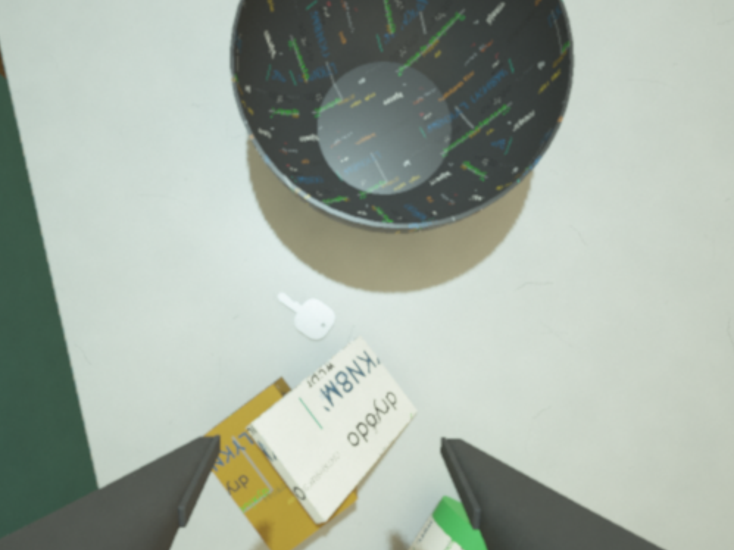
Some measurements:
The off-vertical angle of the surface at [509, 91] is 29 degrees.
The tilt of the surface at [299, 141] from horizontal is 49 degrees.
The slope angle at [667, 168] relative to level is 0 degrees.
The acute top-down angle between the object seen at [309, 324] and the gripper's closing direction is 34 degrees.
